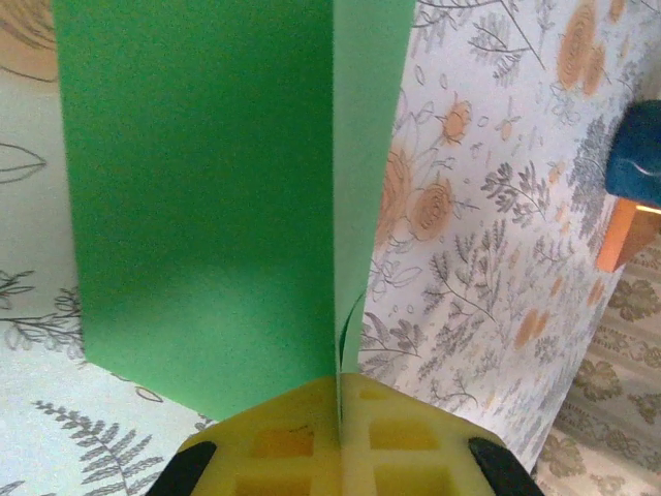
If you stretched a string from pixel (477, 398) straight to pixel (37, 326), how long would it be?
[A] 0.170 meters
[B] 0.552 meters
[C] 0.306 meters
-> [C] 0.306 meters
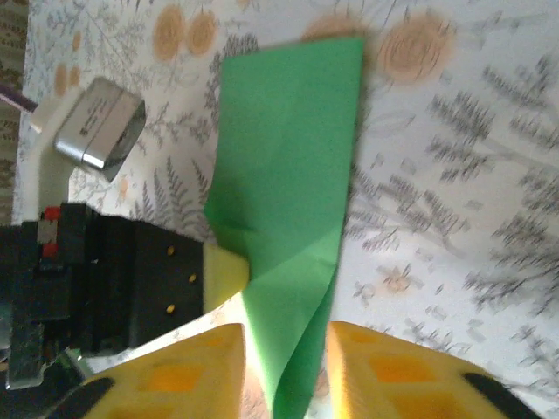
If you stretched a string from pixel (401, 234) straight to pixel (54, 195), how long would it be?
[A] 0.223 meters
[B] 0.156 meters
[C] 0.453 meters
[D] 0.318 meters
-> [B] 0.156 meters
